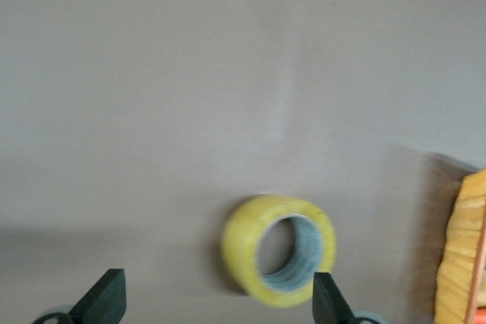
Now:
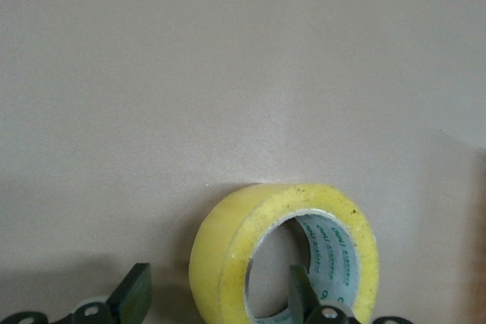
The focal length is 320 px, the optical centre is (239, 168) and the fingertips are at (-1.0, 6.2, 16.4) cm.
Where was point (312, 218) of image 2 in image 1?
[294, 218]
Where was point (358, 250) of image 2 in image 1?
[322, 235]
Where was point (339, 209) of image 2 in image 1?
[310, 213]
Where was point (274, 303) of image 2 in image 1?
[273, 266]
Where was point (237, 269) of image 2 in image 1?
[249, 249]
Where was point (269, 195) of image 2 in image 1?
[266, 208]
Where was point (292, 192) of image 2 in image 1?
[280, 205]
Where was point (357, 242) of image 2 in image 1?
[322, 230]
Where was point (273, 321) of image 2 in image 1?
[272, 277]
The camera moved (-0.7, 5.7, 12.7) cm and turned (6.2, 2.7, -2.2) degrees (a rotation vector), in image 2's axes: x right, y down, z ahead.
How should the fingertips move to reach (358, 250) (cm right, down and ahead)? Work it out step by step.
Match in image 1: (322, 235)
Lens distortion: small
With the camera's turn undone = (322, 235) rotated by (-6.2, -2.7, 2.2) degrees = (305, 274)
Disparity in x = 305 - 358 = -53 px
Pixels from centre = 305 - 239 = 66 px
Depth = (focal length × move right - pixels from centre × move ahead) / disparity = (320 × (-0.7) - 66 × 12.7) / (-53) = (-224 - 838.2) / (-53) = -1062.2 / (-53) = 20.0 cm
Right of the camera = (x - centre x) × depth / focal length = (358 - 239) × 20.0 / 320 = 7.4 cm
Down from the camera = (y - centre y) × depth / focal length = (250 - 168) × 20.0 / 320 = 5.1 cm
Offset = (right, down, depth) - fingertips = (7.4, 5.1, 20.0) - (-1.0, 6.2, 16.4) = (8.4, -1.1, 3.6) cm
Between the fingers? no
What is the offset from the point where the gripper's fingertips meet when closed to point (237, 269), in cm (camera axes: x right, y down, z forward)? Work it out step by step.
Match in image 1: (249, 249)
Lens distortion: small, but the parallax is too slight for a reliable depth
Depth by eye ≈ 15.7 cm
Right of the camera = (x - centre x) × depth / focal length = (237 - 239) × 15.7 / 320 = -0.1 cm
Down from the camera = (y - centre y) × depth / focal length = (269 - 168) × 15.7 / 320 = 5.0 cm
Offset = (right, down, depth) - fingertips = (-0.1, 5.0, 15.7) - (-1.0, 6.2, 16.4) = (0.9, -1.2, -0.7) cm
Between the fingers? maybe
